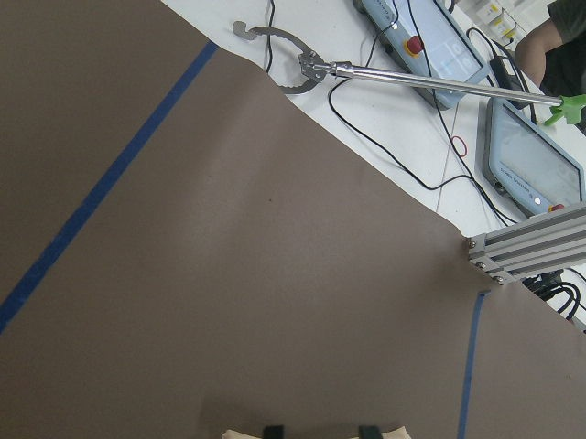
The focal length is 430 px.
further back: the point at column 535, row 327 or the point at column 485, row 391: point at column 535, row 327
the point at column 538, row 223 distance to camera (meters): 0.443
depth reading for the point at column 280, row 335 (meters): 0.350
